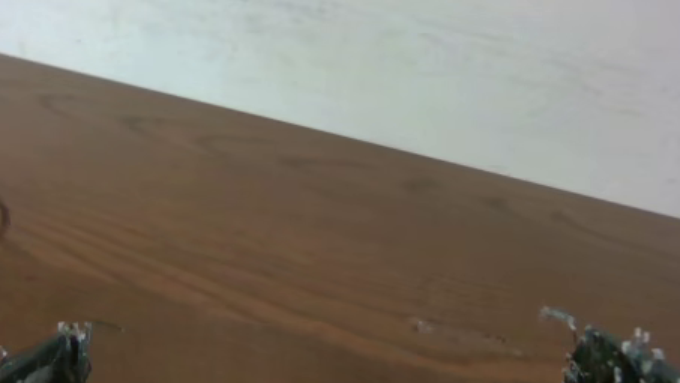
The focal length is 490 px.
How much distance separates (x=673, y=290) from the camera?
1.521ft

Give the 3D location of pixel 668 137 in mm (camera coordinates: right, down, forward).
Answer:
(369, -61, 564)

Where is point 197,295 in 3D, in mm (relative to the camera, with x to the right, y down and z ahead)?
(-102, 74, 341)

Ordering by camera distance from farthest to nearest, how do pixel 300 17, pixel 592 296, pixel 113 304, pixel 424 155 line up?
1. pixel 424 155
2. pixel 300 17
3. pixel 592 296
4. pixel 113 304

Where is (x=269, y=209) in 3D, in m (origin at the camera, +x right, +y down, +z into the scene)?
(-0.067, 0.017, 0.455)

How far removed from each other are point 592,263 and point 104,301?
43.1 cm

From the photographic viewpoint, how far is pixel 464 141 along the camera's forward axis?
0.609 metres

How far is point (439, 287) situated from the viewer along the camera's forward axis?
0.401 metres

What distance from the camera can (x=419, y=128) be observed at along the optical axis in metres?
0.612

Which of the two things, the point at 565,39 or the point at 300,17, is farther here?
the point at 300,17

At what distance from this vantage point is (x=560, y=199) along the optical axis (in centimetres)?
59.2

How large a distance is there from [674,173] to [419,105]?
30.4cm

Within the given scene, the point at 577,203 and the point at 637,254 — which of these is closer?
the point at 637,254

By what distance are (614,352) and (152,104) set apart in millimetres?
615

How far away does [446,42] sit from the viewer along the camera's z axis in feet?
1.843

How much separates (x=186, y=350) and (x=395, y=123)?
1.316 feet

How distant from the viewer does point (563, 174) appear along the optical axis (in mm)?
606

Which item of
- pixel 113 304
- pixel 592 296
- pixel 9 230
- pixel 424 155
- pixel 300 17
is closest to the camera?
pixel 113 304

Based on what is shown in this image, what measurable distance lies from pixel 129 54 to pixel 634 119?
0.622 metres

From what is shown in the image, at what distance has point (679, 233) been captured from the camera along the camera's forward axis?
570 millimetres

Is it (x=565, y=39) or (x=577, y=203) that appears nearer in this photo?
(x=565, y=39)

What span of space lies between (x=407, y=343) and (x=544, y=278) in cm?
17.1

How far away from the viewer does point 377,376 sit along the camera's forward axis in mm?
310
